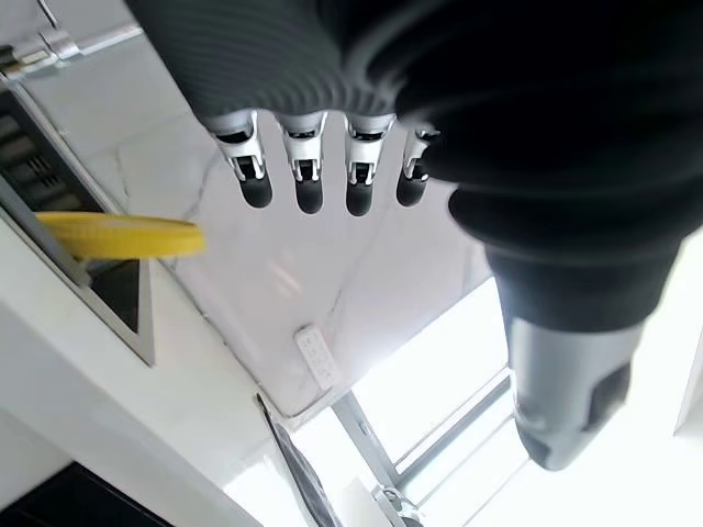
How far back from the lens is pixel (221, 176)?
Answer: 0.662 meters.
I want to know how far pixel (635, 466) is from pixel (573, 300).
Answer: 1.766 meters.
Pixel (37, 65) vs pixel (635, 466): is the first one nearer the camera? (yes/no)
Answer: Yes.
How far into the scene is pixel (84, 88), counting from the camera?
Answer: 0.533 meters.
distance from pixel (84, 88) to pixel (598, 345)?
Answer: 0.736 meters.
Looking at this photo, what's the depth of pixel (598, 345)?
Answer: 0.086 meters.
